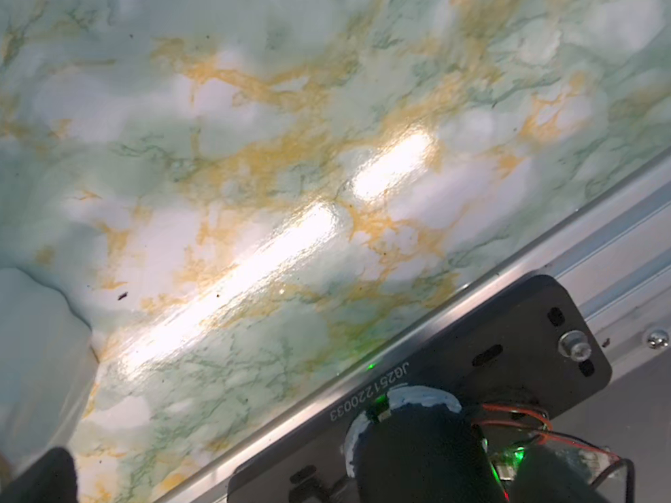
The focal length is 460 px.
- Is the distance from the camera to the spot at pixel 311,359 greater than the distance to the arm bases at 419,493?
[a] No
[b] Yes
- [b]
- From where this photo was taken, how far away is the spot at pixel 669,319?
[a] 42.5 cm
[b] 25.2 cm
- [b]
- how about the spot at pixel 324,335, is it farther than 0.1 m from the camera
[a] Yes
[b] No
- [a]
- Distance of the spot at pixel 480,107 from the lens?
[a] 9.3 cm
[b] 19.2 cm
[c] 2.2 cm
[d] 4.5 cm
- [b]
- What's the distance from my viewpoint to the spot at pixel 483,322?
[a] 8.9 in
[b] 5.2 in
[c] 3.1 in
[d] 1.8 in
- [a]
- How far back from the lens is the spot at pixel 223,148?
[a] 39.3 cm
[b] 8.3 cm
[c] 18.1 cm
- [c]
